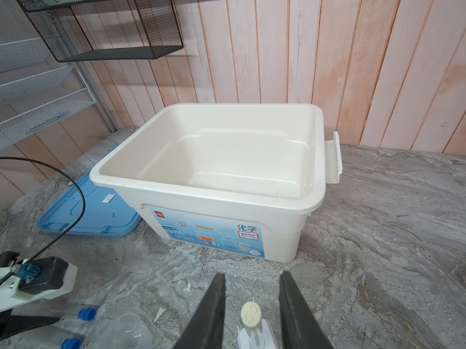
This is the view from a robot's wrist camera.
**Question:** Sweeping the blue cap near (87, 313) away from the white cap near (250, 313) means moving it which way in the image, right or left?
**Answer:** Left.

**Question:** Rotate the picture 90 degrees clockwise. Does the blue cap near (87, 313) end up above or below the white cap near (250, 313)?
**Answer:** Above.

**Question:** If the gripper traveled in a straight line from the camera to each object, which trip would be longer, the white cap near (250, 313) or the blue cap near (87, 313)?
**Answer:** The blue cap.

